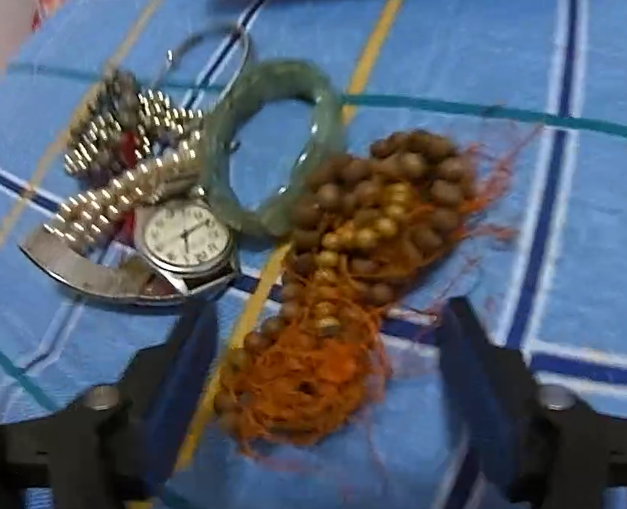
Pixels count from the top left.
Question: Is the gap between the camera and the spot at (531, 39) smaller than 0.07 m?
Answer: no

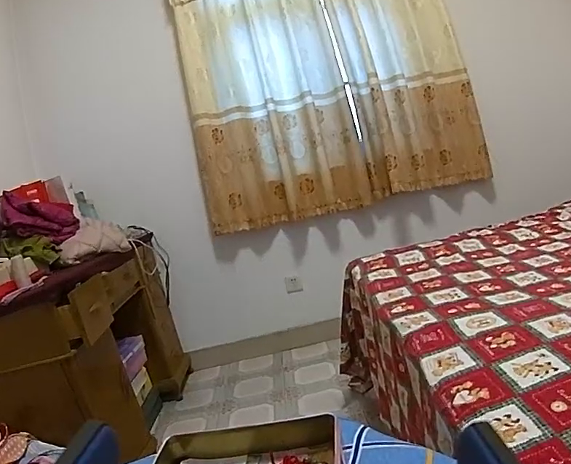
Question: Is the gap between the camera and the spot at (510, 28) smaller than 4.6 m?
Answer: yes

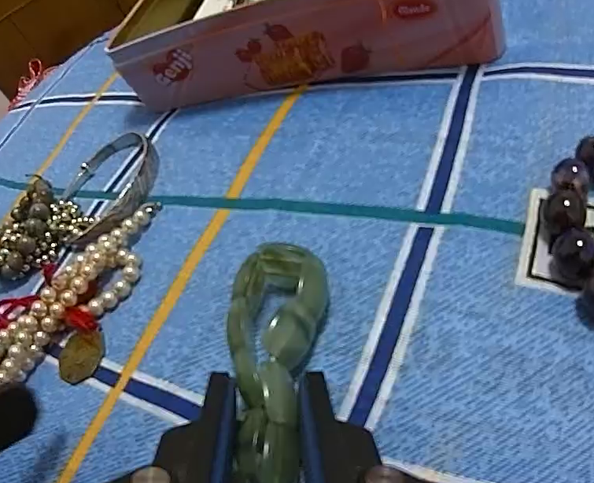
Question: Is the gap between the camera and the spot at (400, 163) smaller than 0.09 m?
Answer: no

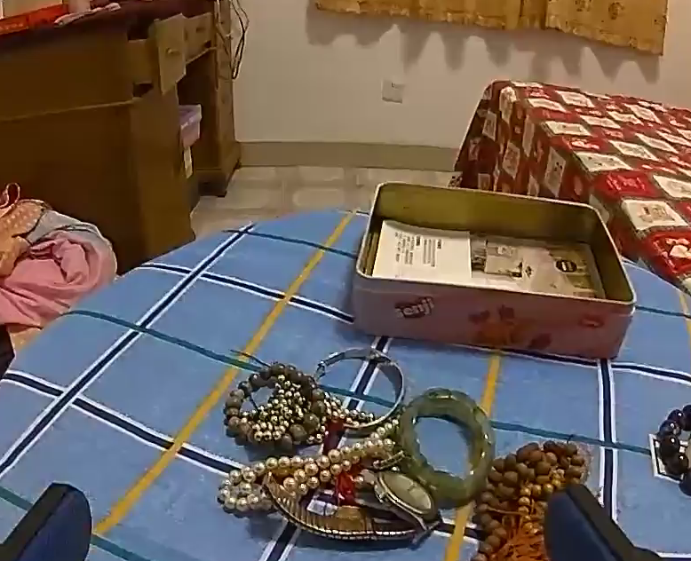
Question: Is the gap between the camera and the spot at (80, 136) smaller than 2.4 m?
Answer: yes

